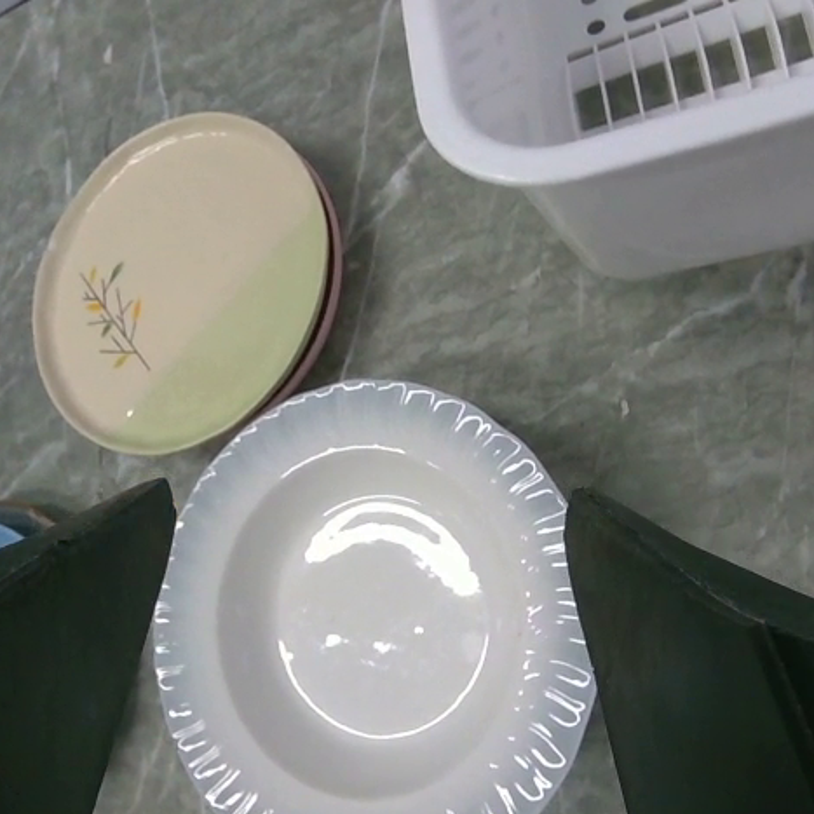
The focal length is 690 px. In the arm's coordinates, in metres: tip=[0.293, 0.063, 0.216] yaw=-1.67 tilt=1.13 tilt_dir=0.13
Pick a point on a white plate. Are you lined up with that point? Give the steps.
White plate: pixel (375, 610)
Where the gripper would land if it went straight down: (538, 525)
Gap right in the picture ~ -0.088 m
Gap up in the picture ~ -0.040 m
Picture right, in the arm's axes = (cos(yaw), sin(yaw)) = (cos(-1.67), sin(-1.67)) = (-0.099, -0.995)
Picture up, in the arm's axes = (-sin(yaw), cos(yaw)) = (0.995, -0.099)
Move = gap right * picture right + gap up * picture up = -0.088 * (-0.099, -0.995) + (-0.040) * (0.995, -0.099) = (-0.031, 0.092) m
New position = tip + move = (0.293, 0.063) + (-0.031, 0.092) = (0.262, 0.155) m
Length of the move = sqrt((-0.031)**2 + 0.092**2) = 0.097 m
Lined up (within 0.02 m)? 0.097 >= 0.02, so no
